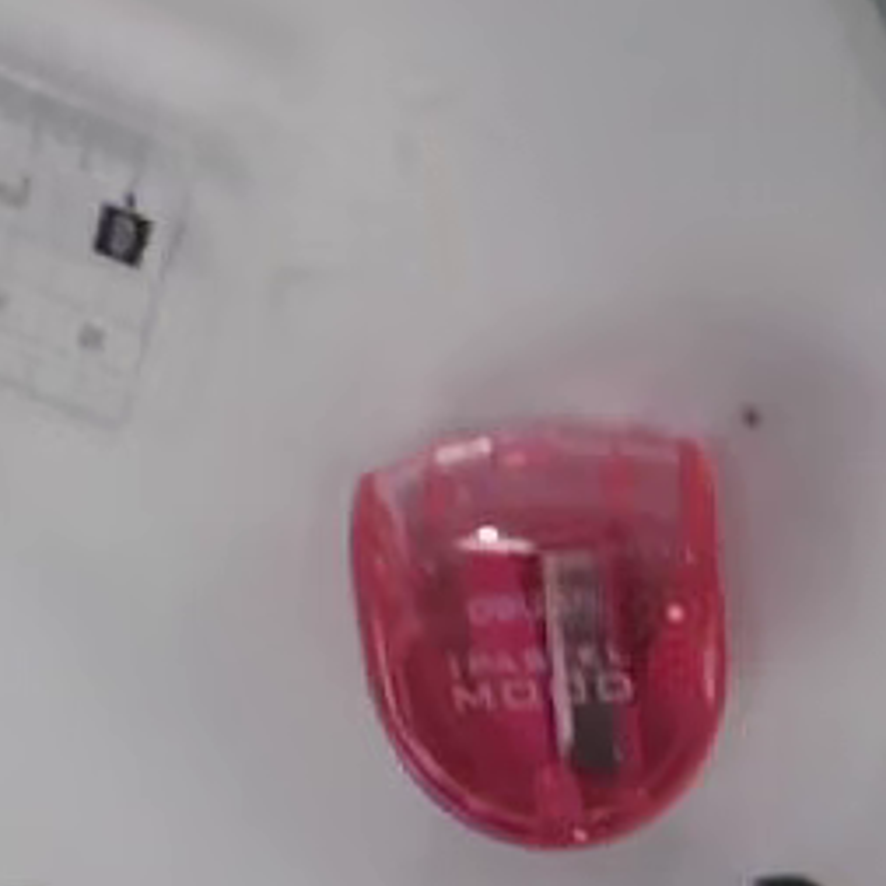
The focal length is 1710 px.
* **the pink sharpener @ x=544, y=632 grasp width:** 3.6 cm.
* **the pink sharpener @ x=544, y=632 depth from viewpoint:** 17.0 cm.
